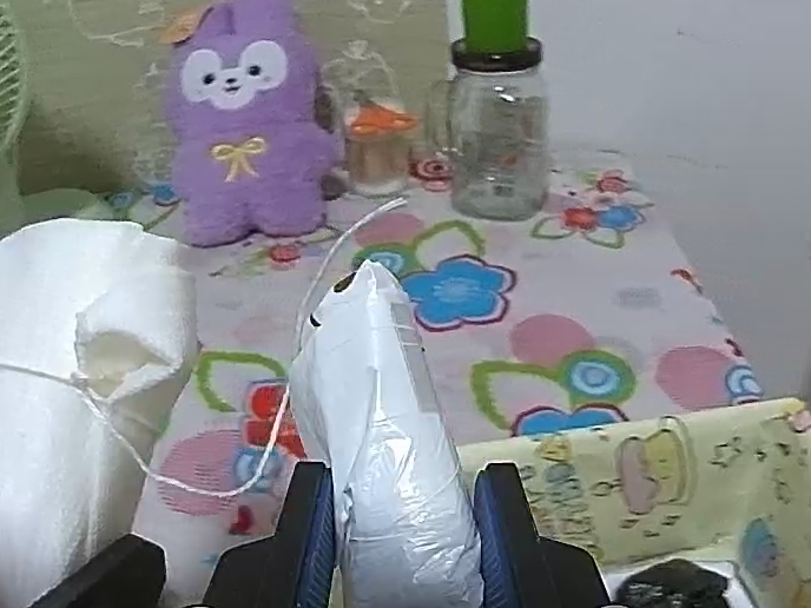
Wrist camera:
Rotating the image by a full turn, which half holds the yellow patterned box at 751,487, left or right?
right
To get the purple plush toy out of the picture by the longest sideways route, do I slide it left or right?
right
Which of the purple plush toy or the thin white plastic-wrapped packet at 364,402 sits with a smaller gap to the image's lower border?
the thin white plastic-wrapped packet
